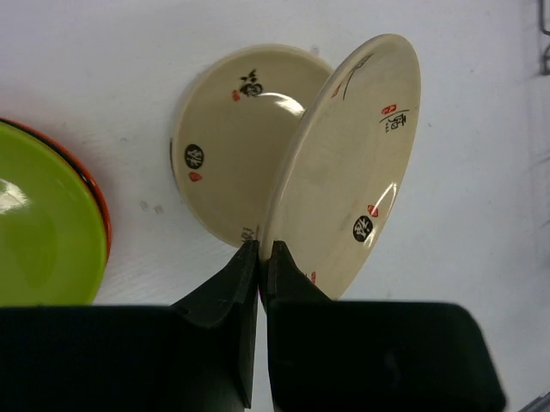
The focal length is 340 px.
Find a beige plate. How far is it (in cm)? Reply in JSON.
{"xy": [243, 109], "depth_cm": 25.0}
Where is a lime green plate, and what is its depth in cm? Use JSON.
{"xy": [52, 233], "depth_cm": 21.4}
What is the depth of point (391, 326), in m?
0.033
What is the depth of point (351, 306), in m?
0.034
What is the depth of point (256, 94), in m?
0.251
